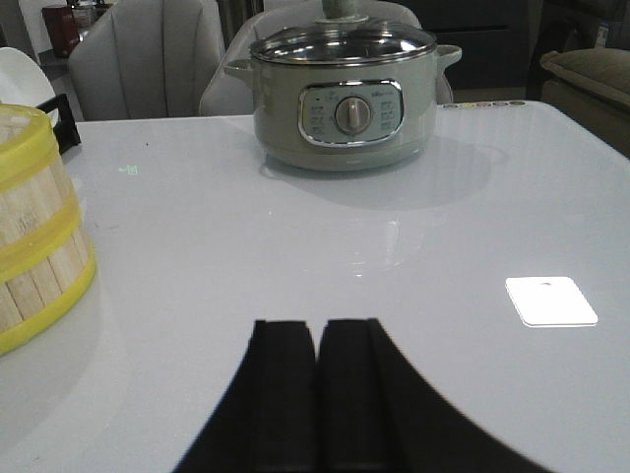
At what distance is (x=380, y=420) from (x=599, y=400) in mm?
283

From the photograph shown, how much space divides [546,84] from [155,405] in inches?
66.43

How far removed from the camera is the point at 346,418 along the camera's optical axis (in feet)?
0.28

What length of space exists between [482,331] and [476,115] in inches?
20.92

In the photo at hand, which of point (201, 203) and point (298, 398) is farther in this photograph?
point (201, 203)

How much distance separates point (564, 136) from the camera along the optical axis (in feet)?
2.30

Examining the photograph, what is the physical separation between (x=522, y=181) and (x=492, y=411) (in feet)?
1.16

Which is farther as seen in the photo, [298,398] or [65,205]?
[65,205]

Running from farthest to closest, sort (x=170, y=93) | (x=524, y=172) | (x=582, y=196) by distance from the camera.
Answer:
(x=170, y=93) → (x=524, y=172) → (x=582, y=196)

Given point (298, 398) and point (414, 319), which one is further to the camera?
point (414, 319)

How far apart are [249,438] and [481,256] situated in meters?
0.40

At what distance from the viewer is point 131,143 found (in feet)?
2.54

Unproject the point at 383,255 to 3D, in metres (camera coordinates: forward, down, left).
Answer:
(0.449, 0.028, -0.066)

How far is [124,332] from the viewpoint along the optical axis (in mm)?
381

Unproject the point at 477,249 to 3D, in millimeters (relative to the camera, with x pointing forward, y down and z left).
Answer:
(453, 23, -155)

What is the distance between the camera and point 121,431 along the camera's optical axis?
30.2cm

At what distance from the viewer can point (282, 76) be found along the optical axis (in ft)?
1.84

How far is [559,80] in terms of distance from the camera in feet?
5.13

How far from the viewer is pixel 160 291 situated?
1.395ft

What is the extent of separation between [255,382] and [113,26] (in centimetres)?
162.2

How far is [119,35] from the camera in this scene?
4.846ft

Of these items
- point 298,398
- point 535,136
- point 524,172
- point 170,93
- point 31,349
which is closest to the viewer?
point 298,398

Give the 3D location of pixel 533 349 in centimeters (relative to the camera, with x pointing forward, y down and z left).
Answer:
(34.2, 8.7, -15.5)
